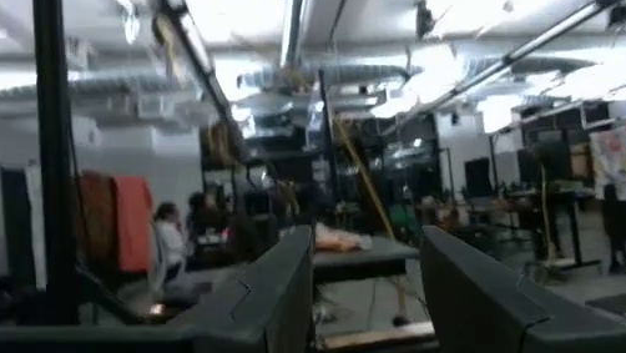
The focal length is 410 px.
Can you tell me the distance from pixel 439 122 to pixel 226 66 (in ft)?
9.167

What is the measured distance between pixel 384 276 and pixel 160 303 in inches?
22.87

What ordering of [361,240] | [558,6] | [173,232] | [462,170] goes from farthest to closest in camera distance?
[462,170]
[558,6]
[173,232]
[361,240]

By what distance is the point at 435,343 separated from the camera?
755 mm

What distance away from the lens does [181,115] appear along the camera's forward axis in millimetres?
4954

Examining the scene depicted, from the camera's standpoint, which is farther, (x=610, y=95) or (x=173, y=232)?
(x=610, y=95)

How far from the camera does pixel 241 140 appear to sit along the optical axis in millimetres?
5040

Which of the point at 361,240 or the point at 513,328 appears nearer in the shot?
the point at 513,328

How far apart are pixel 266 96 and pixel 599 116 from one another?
4.172 m

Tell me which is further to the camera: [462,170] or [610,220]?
[462,170]

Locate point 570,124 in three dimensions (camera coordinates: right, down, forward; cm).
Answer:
(323.8, -65.8, 487.1)

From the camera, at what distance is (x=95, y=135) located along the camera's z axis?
465.9cm

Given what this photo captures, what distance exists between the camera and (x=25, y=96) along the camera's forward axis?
4.119 m

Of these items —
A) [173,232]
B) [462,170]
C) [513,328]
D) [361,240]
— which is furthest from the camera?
[462,170]

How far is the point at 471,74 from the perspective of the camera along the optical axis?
483.6 cm

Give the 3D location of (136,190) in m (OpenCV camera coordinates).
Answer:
(-1.655, 0.128, 3.874)

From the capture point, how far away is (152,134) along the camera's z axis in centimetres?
485.9

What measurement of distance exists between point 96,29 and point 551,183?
4.663 meters

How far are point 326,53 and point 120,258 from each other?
3.032 meters

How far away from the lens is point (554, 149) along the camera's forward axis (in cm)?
406.4

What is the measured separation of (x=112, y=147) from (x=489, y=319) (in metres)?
5.197

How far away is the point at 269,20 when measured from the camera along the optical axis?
403.6 cm

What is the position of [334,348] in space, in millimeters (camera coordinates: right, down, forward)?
(43, 330, 773)
